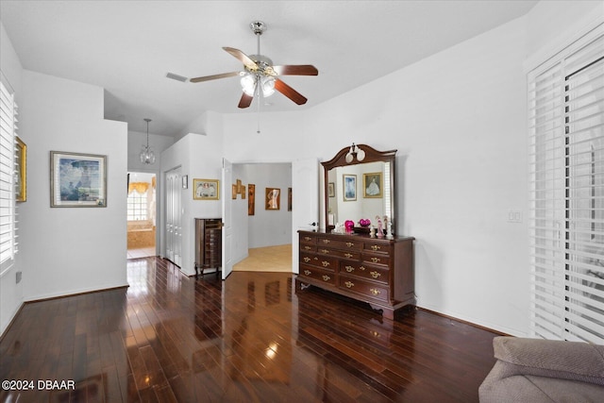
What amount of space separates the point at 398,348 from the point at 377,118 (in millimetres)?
2944

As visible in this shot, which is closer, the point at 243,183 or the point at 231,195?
the point at 231,195

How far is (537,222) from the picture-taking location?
2.48 metres

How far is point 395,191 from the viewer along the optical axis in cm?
370

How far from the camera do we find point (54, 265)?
393 centimetres

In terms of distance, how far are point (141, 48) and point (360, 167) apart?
309cm

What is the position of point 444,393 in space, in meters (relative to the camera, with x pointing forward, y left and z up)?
(1.88, -0.94, -1.27)

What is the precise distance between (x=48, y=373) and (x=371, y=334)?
104 inches

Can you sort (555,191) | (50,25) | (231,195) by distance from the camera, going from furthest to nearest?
1. (231,195)
2. (50,25)
3. (555,191)

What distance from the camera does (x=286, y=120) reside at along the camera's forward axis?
214 inches

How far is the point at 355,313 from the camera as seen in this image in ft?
10.8

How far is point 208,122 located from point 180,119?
0.88 m

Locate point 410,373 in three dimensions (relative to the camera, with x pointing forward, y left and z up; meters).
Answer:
(2.11, -0.80, -1.28)

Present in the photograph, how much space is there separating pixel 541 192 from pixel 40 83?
5.99 m

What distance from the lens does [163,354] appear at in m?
2.39

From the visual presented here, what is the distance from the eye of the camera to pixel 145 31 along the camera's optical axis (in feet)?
9.61

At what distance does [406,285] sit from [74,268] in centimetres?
459

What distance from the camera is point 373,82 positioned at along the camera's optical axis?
4113 millimetres

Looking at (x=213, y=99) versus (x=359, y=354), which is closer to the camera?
(x=359, y=354)

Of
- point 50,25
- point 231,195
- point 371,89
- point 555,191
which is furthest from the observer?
point 231,195

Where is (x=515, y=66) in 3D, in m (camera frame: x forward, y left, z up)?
(2.73, -2.06, 1.30)

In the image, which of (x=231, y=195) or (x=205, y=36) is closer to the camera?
(x=205, y=36)

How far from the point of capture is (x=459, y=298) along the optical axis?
10.2 feet
